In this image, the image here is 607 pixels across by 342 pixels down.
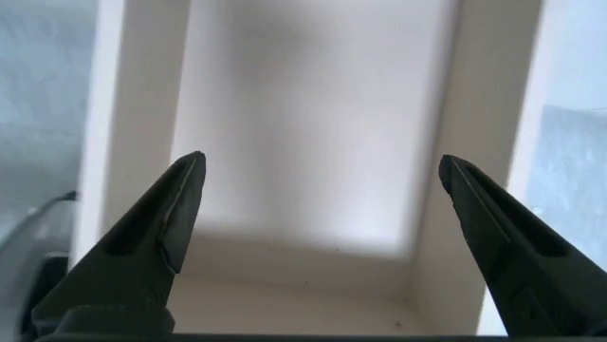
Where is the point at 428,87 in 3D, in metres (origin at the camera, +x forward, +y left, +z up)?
(0.381, -0.159, 0.104)

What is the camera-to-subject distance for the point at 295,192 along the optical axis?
0.396 metres

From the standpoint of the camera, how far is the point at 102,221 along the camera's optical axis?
25.1 cm

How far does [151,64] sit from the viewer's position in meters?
0.286

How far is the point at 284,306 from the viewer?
371 mm

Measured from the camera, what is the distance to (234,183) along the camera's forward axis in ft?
1.285

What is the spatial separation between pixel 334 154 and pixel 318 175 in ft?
0.109

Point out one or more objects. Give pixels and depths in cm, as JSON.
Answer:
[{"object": "pale drawer floor", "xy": [313, 123], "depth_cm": 38.6}]

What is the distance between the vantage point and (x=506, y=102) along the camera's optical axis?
266 millimetres

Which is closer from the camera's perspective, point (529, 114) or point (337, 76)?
point (529, 114)

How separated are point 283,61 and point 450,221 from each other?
26.2cm

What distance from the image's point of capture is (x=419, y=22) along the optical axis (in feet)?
1.176

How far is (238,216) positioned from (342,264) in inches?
5.94

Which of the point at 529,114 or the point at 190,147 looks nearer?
the point at 529,114

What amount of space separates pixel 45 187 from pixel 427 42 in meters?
0.837

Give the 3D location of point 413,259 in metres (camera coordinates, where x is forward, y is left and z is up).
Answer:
(0.405, -0.149, -0.116)

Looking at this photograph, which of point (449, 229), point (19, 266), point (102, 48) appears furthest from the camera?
point (19, 266)

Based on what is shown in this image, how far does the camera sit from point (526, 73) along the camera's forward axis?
0.249 meters
